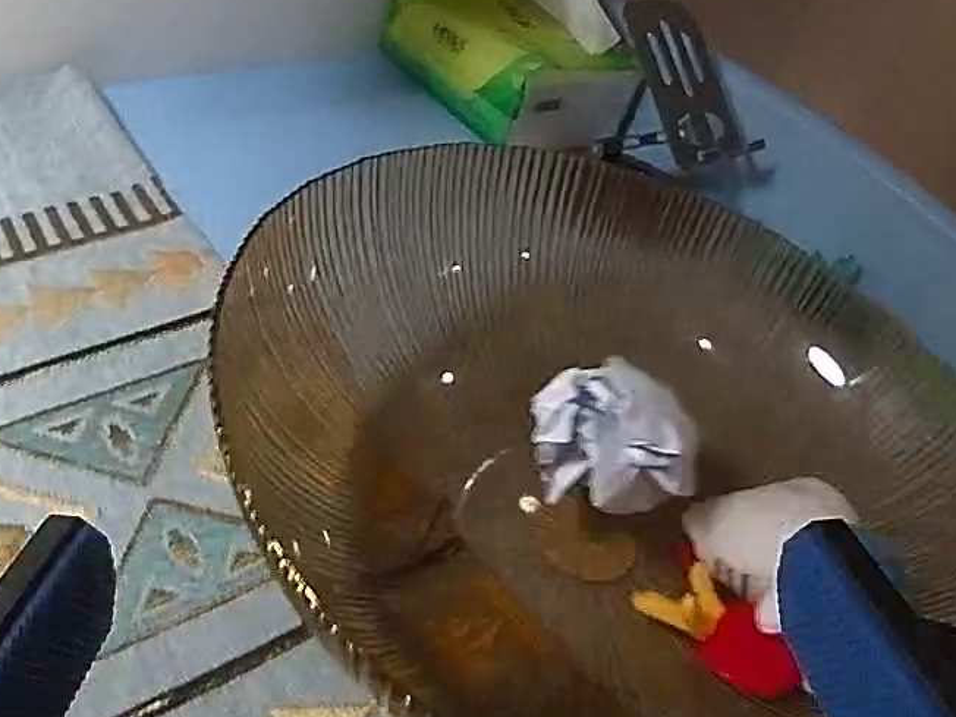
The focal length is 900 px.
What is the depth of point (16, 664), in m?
0.078
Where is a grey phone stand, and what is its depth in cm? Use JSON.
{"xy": [676, 93], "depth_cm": 42.4}
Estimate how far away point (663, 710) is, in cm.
23.6
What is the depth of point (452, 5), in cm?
49.8
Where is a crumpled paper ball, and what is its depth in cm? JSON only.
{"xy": [613, 437], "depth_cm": 26.3}
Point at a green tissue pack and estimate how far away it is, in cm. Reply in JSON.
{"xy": [493, 34], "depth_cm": 47.5}
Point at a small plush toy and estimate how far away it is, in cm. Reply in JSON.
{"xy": [742, 628], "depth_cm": 23.8}
